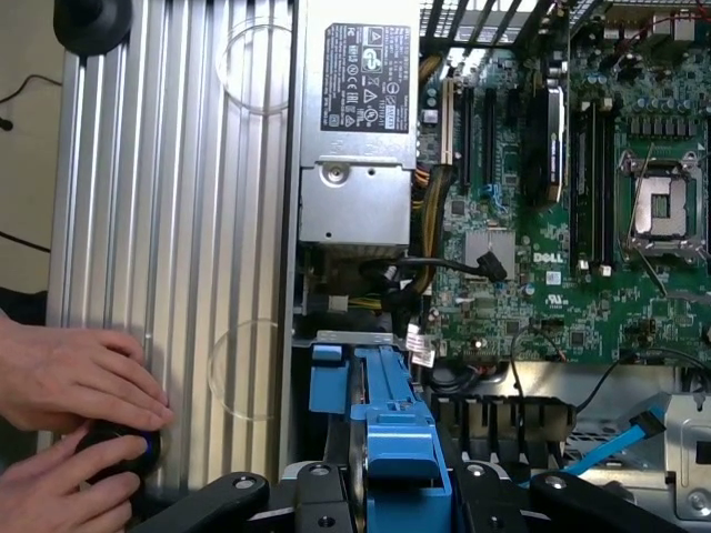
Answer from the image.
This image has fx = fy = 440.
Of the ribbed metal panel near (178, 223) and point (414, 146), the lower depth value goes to point (414, 146).
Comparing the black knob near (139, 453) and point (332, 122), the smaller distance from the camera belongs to point (332, 122).
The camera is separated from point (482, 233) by 39.3 cm.
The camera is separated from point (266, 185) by 42.4 cm.
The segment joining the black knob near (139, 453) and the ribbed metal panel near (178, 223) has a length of 20.9 cm.
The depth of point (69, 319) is 41.7 cm.
